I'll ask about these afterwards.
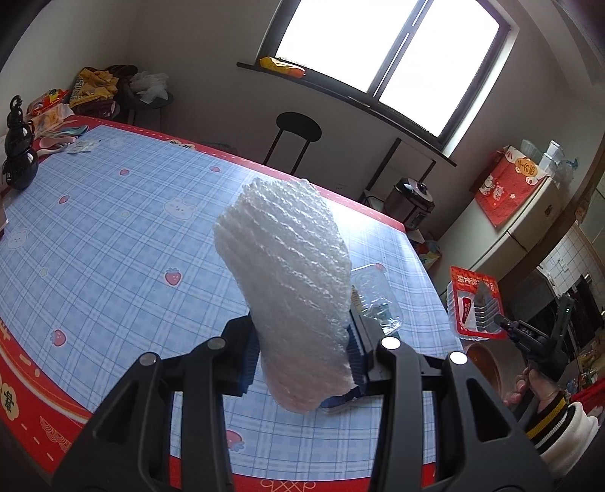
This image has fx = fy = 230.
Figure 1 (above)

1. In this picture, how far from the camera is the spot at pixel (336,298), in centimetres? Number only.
9.0
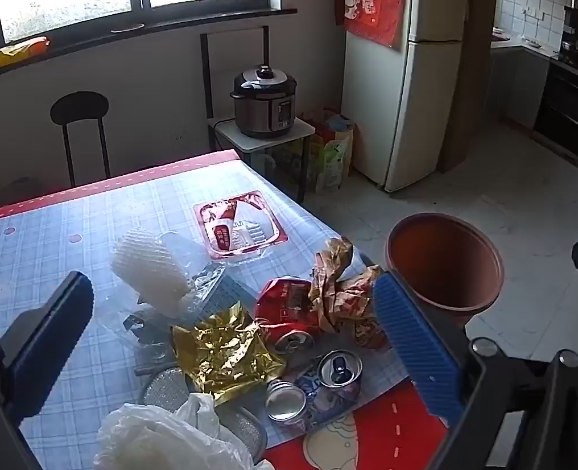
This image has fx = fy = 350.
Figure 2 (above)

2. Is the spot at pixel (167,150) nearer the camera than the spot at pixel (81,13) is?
no
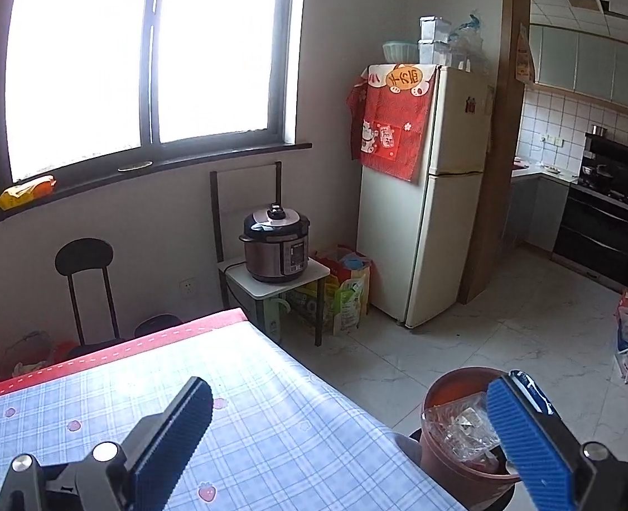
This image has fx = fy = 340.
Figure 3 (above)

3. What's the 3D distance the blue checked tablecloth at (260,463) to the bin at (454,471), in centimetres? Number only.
29.2
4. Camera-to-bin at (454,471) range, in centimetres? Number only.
41.5
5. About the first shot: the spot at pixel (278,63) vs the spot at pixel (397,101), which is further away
spot at pixel (397,101)
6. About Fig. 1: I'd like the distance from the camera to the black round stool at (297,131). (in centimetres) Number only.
108.2
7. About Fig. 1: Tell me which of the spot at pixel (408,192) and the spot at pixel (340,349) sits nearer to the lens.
spot at pixel (340,349)
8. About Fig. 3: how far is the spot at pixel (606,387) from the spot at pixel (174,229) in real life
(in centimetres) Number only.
235.8
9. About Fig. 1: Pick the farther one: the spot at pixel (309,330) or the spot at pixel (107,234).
spot at pixel (107,234)
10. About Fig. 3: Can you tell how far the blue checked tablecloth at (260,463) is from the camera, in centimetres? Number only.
39.6
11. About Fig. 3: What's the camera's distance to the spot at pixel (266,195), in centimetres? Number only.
165.5
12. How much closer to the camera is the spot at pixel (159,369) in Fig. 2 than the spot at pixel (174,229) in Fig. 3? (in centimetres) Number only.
103.5
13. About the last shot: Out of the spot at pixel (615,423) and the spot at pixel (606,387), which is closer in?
spot at pixel (615,423)
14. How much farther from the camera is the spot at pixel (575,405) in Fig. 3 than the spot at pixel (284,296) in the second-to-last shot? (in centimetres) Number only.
72.6
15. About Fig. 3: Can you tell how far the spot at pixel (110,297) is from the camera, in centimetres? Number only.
108.1
